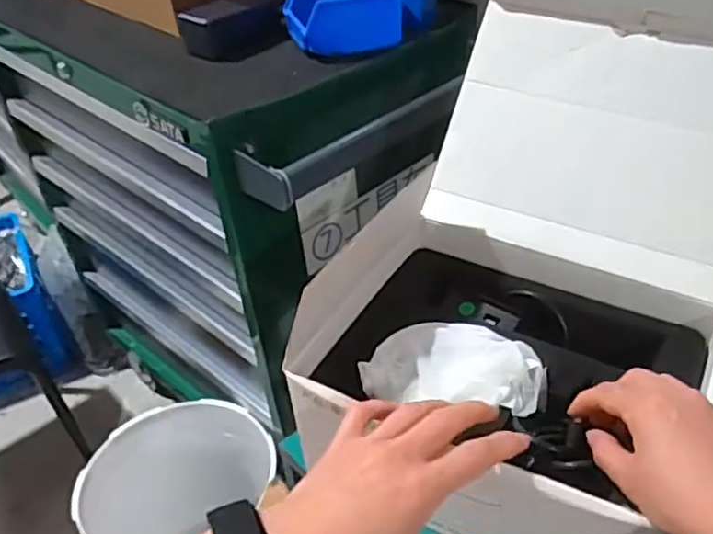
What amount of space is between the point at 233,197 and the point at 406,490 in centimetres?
52.1

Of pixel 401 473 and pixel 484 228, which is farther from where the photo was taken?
pixel 484 228

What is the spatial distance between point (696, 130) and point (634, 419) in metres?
0.262

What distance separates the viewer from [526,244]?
22.19 inches

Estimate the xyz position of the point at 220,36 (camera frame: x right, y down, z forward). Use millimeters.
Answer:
(-165, -286, 870)

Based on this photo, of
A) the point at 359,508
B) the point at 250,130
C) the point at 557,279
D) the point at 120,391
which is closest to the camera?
the point at 359,508

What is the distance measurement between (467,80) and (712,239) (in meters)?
0.246

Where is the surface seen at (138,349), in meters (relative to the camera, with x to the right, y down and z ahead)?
(-0.468, 0.182, 1.511)

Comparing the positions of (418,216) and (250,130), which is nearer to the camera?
(418,216)

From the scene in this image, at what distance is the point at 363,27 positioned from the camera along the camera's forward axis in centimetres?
86.5

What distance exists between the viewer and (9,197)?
2.173 meters

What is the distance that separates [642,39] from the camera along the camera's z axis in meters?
0.530

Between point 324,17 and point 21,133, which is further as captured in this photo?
point 21,133

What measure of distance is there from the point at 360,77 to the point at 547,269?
43.9cm

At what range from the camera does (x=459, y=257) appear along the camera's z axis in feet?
1.950

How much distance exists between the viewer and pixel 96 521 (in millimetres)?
1125

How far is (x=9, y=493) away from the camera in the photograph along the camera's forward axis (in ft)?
4.757

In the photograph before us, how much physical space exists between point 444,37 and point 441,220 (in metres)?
0.438

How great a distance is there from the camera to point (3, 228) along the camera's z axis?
1.770m

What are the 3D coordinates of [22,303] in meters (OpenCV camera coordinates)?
(-0.730, 0.084, 1.570)

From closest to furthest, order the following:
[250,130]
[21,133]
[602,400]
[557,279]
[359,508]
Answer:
[359,508], [602,400], [557,279], [250,130], [21,133]

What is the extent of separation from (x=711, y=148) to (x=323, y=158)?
404 millimetres

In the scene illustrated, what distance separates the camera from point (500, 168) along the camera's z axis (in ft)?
1.925
